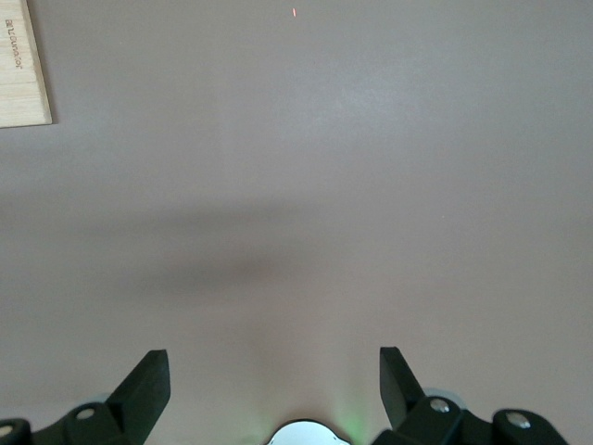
> How far away from the viewer does the spot at pixel 413,248 sit? Tell me briefly.
The distance between the lens and the spot at pixel 413,248 is 630 mm.
> How far away from the viewer does the spot at pixel 107,95 sit? Tell me briefly.
The distance between the lens and the spot at pixel 107,95 is 580 mm.
> How far away from the viewer does the spot at pixel 327,324 sit? Tell me briefly.
The distance between the lens and the spot at pixel 327,324 is 663 mm.
> How far away from the viewer does the bamboo cutting board at pixel 23,74 sit? Tell me briefly.
The distance between the lens and the bamboo cutting board at pixel 23,74 is 566 mm.
> How far away from the viewer does the spot at pixel 326,158 sit? Tell me briefly.
The distance between the lens and the spot at pixel 326,158 is 598 mm.
> How far away from the viewer does the spot at pixel 307,375 sit? Tell me briefly.
The distance between the lens and the spot at pixel 307,375 is 688 mm.
> Going by depth from the camera, is the spot at pixel 389,120 the nearer one relative to the spot at pixel 310,382? (Y/N)
Y.
